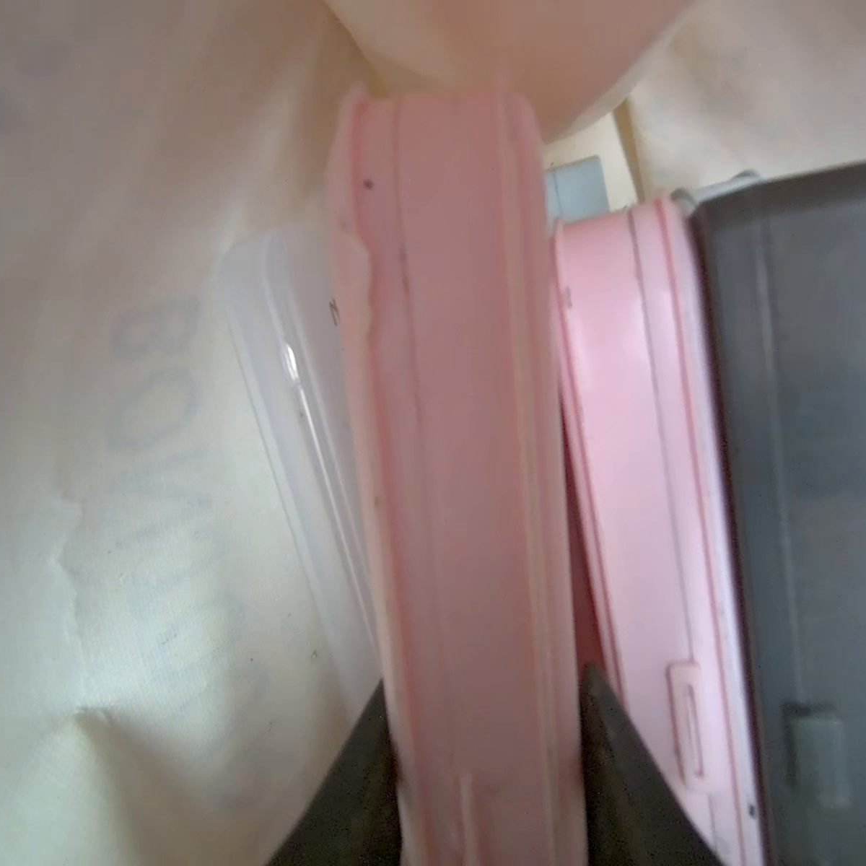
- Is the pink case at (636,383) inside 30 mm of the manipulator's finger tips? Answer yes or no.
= No.
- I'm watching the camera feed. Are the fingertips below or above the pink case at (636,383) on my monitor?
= Below.
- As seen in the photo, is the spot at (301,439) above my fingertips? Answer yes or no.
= Yes.
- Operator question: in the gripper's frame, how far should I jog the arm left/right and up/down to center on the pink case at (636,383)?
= Right by 25 mm / up by 57 mm.
